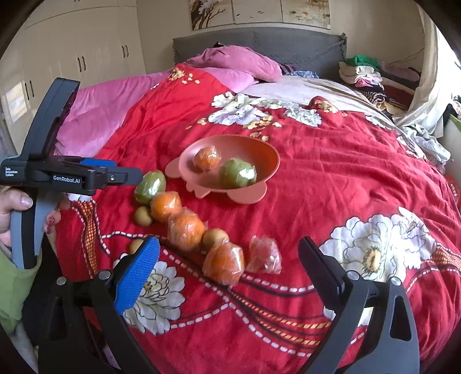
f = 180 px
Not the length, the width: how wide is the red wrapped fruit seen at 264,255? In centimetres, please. 2.9
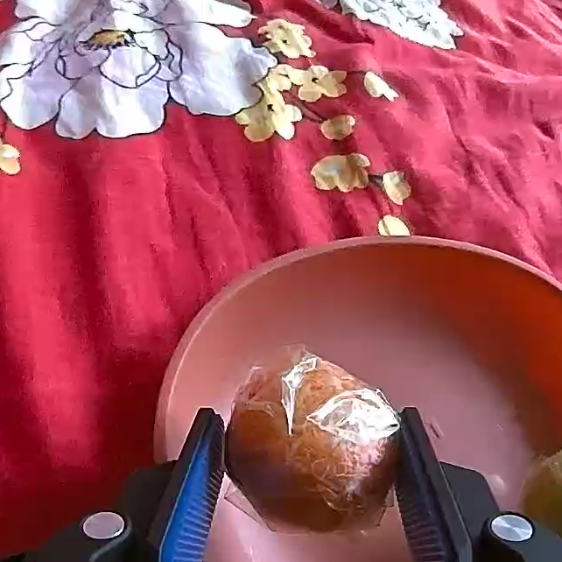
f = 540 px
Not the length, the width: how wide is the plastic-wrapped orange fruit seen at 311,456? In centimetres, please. 3.5
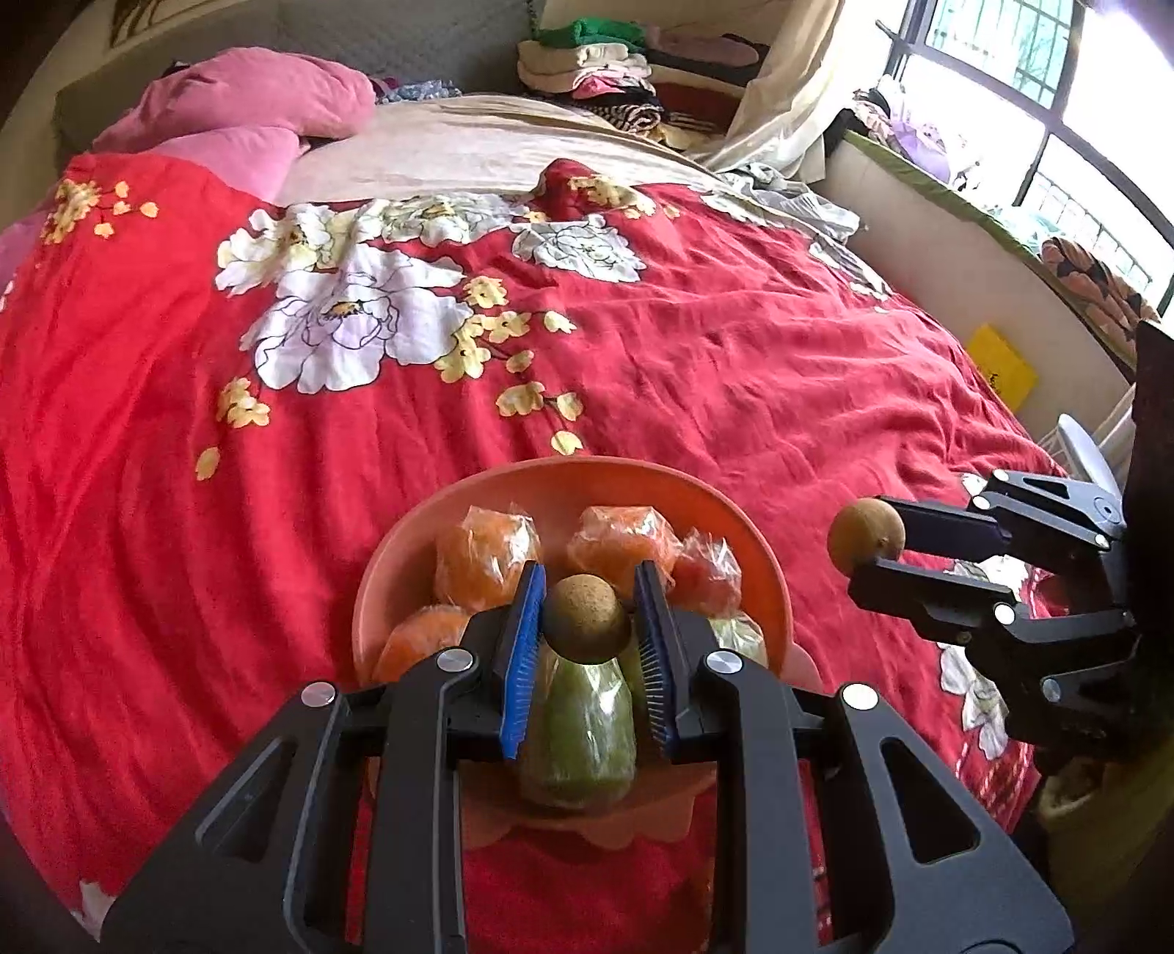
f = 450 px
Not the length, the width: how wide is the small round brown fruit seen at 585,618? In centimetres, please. 2.1
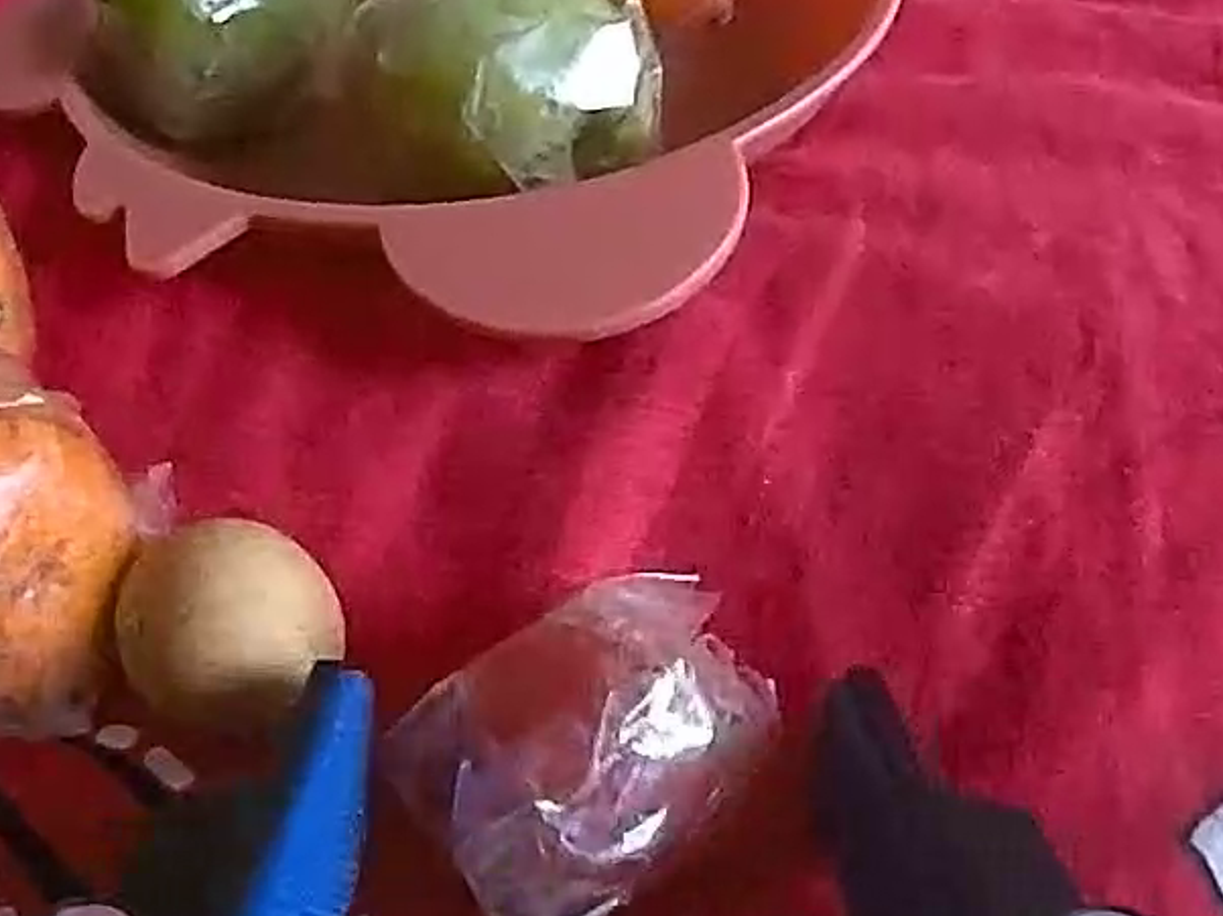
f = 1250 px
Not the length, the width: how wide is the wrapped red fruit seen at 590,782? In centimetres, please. 3.2
